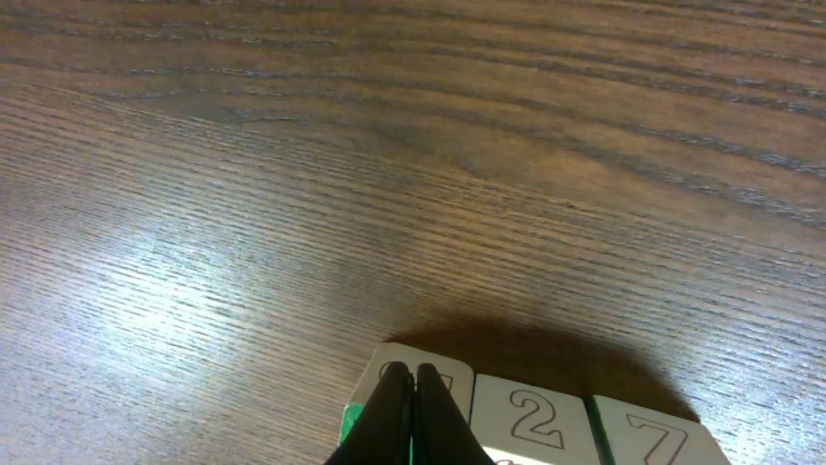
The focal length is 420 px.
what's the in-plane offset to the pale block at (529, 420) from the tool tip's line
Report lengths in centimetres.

3.0 cm right; 1.6 cm down

